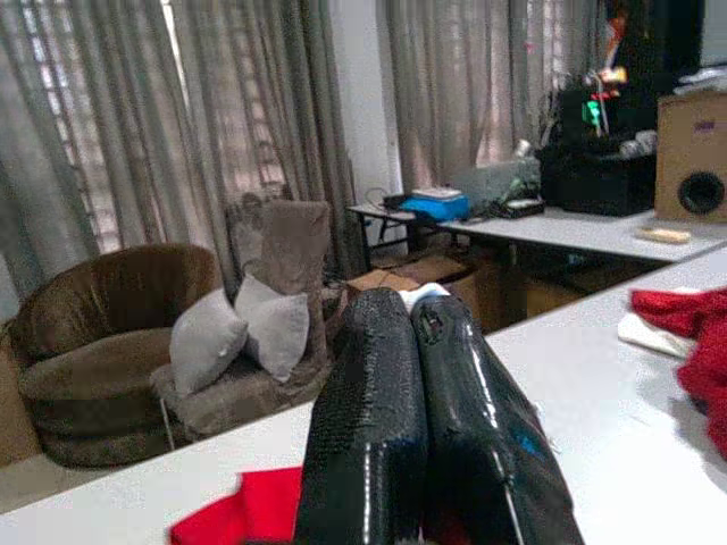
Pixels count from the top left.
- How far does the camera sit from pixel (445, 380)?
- 2.6 in
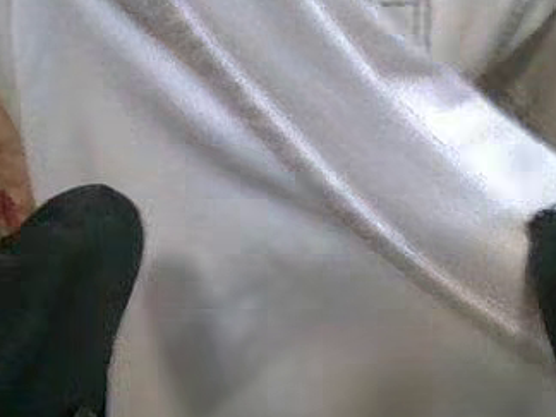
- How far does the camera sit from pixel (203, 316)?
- 5.8 in
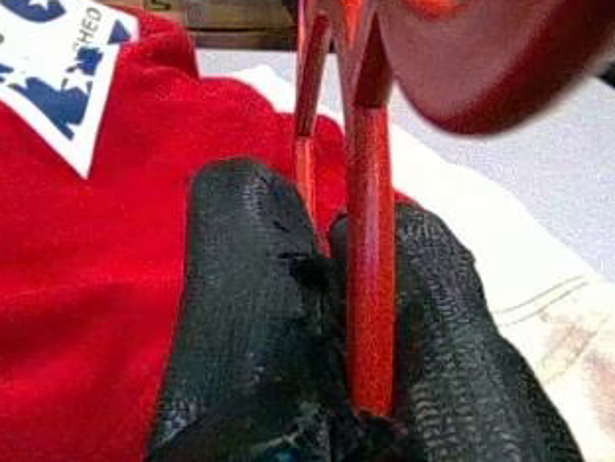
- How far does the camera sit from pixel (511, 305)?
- 11.8 in
